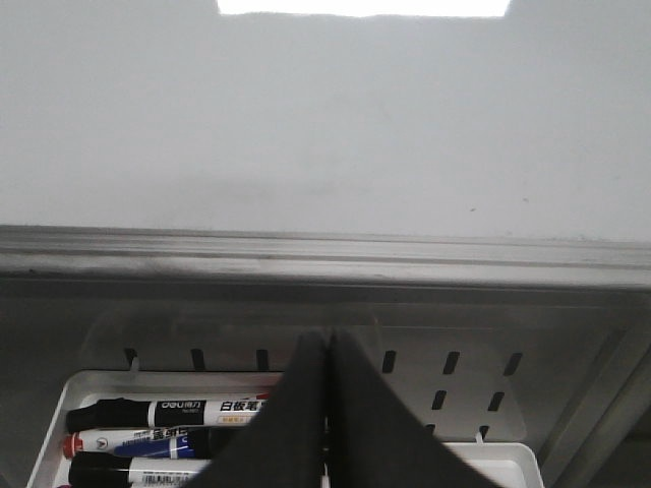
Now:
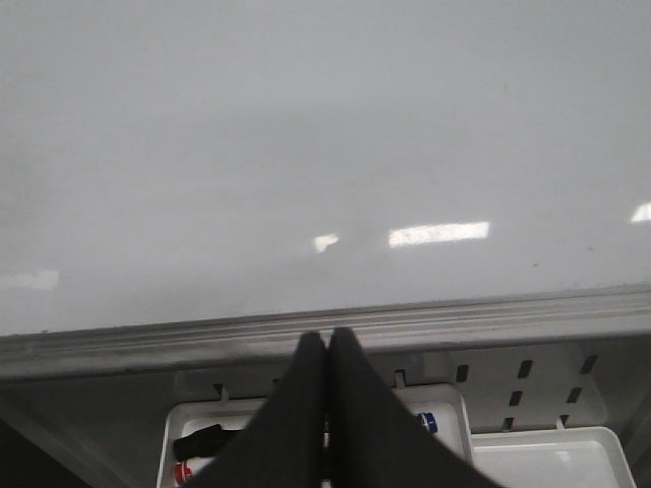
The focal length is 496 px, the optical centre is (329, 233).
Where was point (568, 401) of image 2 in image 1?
[489, 408]
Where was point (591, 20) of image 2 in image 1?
out of view
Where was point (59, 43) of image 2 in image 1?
out of view
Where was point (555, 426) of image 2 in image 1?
[475, 439]
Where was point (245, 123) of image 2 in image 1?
[204, 34]
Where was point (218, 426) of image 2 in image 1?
[122, 399]
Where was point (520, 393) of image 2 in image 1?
[444, 394]
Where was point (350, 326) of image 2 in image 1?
[284, 251]
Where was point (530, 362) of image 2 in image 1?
[457, 354]
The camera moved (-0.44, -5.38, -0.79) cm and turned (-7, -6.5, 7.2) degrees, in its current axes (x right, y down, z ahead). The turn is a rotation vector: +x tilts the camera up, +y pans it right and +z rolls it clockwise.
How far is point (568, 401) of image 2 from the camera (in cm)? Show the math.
Match in image 1: (489, 408)
Lens distortion: small
With the camera's turn undone = (489, 408) rotated by (7, 6.5, -7.2) degrees = (565, 324)
Disparity in y = 324 - 401 = -77 px
Pixels from centre = 324 - 233 = 91 px
Depth = (focal length * move down - pixels from centre * move ahead) / disparity = (496 * (-5.38) - 91 * (-0.79)) / (-77) = (-2668.48 - (-71.89)) / (-77) = -2596.59 / (-77) = 33.7 cm
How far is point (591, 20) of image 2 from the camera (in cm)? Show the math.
Match in image 1: out of view, so can't triangulate
Estimated depth: about 19.2 cm
